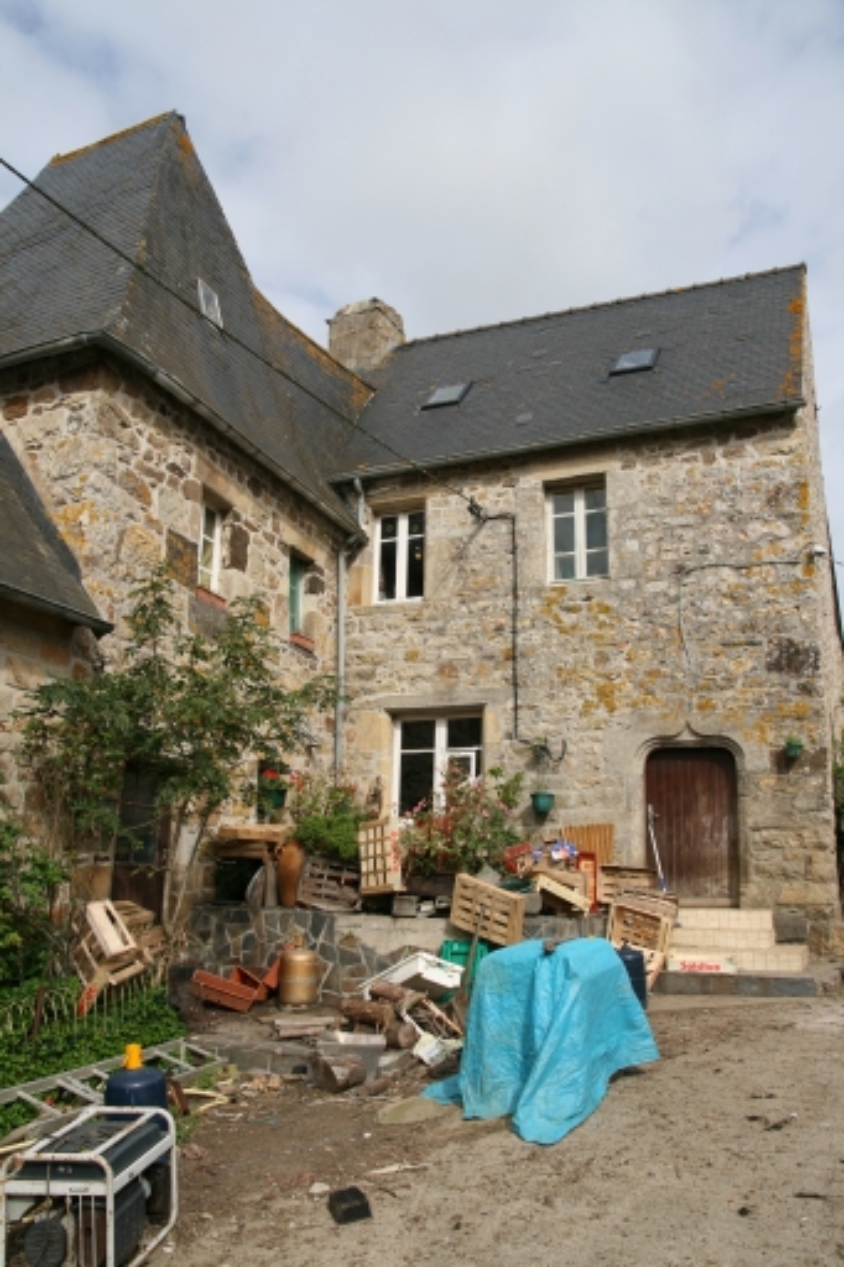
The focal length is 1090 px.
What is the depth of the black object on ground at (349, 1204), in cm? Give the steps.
Opposite edges: (328, 1210), (368, 1199)
Physical size ≈ 16.9 cm
Size in pixels = √((368 − 328)² + (1210 − 1199)²) = 41 px
Depth = focal length × physical size / size in pixels = 1090 × 16.9 / 41 = 449.3 cm
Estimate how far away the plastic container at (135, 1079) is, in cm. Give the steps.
Opposite edges: (135, 1043), (135, 1106)
Physical size ≈ 28.5 cm
Size in pixels = 1106 − 1043 = 63 px
Depth = focal length × physical size / size in pixels = 1090 × 28.5 / 63 = 493.1 cm
